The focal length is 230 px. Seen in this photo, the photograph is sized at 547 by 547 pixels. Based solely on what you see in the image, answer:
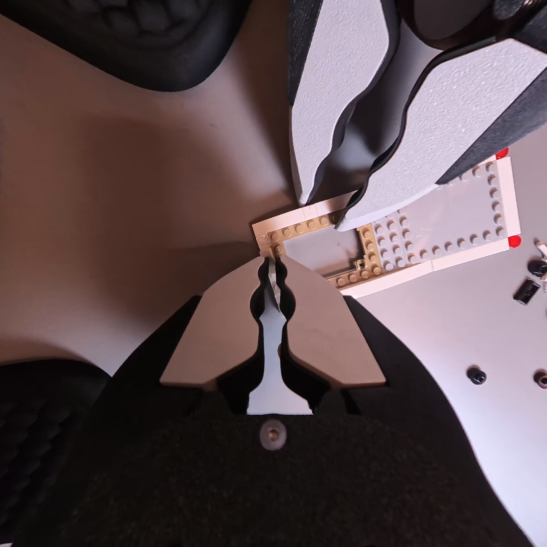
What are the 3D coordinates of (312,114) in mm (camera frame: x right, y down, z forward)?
(17, -68, 99)

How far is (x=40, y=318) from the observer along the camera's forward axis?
15.8 cm

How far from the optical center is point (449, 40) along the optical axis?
0.086 metres

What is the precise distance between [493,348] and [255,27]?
260 millimetres

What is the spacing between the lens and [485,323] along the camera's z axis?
0.531ft

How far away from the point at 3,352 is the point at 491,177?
1.138 feet

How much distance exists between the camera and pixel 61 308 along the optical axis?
0.157 meters

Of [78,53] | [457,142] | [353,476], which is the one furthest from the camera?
[78,53]

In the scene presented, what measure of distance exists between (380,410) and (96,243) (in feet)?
0.589

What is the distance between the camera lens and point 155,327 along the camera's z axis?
16.0 centimetres

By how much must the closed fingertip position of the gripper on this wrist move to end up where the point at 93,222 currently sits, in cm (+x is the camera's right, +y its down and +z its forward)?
(-11.7, -2.5, 0.5)

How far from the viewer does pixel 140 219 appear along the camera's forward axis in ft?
0.490

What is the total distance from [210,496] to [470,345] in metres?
0.196

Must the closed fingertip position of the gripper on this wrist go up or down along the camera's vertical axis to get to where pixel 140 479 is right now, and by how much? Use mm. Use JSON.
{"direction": "down", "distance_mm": 47}

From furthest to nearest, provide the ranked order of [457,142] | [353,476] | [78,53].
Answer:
1. [78,53]
2. [457,142]
3. [353,476]

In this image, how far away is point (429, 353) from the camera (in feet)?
0.542

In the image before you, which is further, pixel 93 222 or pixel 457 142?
pixel 93 222

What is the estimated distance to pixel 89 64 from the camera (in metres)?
0.135

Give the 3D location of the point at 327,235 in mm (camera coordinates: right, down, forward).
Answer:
(36, -25, 152)

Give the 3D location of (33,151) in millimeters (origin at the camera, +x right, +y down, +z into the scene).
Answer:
(-149, -75, 142)

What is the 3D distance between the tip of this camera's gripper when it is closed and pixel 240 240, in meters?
0.027

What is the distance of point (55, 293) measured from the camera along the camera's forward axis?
0.156 m

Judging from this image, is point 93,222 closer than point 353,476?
No

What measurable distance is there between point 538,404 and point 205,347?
0.829ft

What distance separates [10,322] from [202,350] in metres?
0.181

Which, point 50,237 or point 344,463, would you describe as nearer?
point 344,463

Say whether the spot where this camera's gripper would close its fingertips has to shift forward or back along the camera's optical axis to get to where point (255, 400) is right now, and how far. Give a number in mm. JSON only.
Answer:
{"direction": "forward", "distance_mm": 26}
